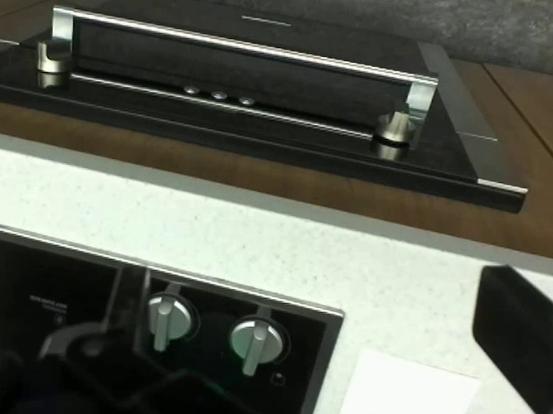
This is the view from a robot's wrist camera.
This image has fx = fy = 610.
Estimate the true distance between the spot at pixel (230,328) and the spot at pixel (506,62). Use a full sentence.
The spot at pixel (230,328) and the spot at pixel (506,62) are 38.9 inches apart.
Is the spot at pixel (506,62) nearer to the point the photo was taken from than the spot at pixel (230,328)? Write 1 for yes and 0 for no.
0
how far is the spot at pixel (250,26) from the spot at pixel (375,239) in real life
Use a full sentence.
The segment joining the spot at pixel (375,239) and the spot at pixel (250,26) has a length of 18.5 inches.
